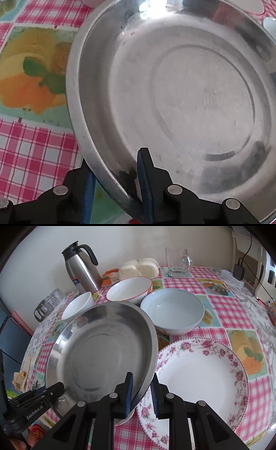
### Looking at this photo, would you say the large steel dish at x=196, y=83 is nearer to the camera than the spot at pixel x=180, y=154?
no

### Is the spot at pixel x=44, y=176 out past 6 cm from the camera?
yes

### Please determine how far apart the large steel dish at x=196, y=83 and the spot at pixel x=221, y=119 are.
Roughly 3.9 cm in a straight line.

### The spot at pixel x=180, y=154 to the spot at pixel x=38, y=64, how far?
I get 16.3 cm.

### Compute the depth of the spot at pixel x=170, y=30 in camera coordinates.
Around 18.2 cm.

### Checking: how far is the spot at pixel x=268, y=85 from my camera right now?
It's about 18.3 cm away.

